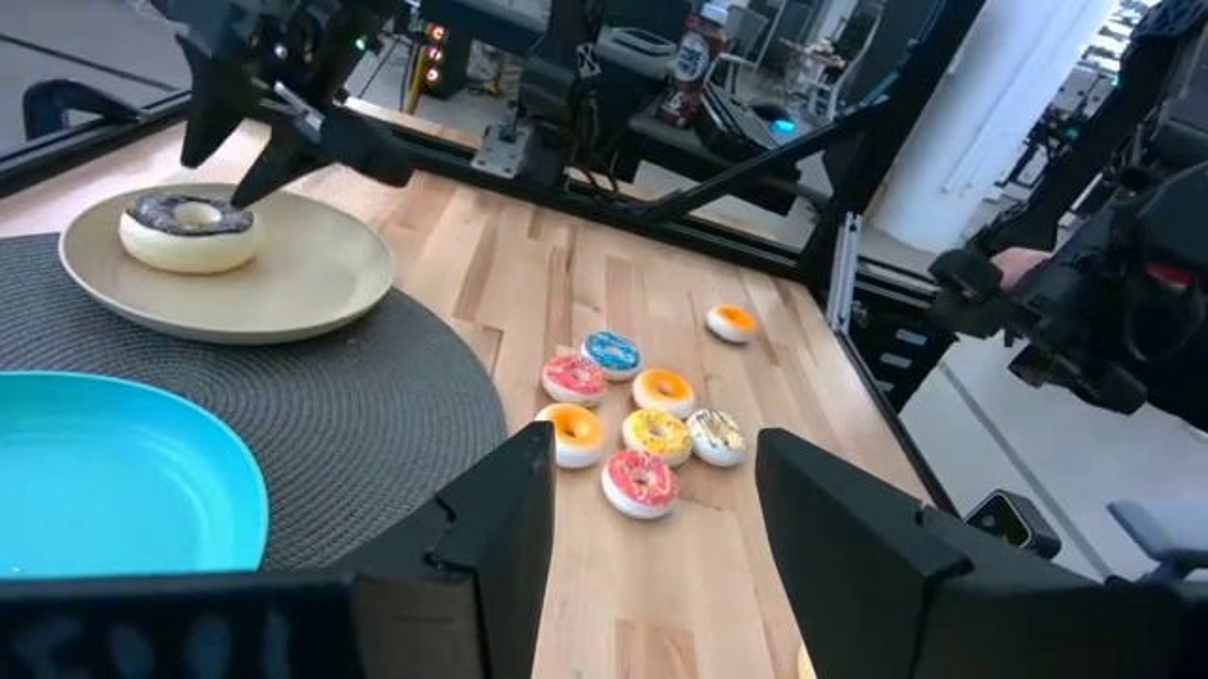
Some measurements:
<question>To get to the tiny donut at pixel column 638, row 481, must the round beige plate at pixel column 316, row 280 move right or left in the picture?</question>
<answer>right</answer>
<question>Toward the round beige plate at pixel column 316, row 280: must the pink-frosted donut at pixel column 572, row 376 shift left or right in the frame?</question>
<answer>left</answer>
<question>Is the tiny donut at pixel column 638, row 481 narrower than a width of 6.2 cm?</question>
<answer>Yes</answer>
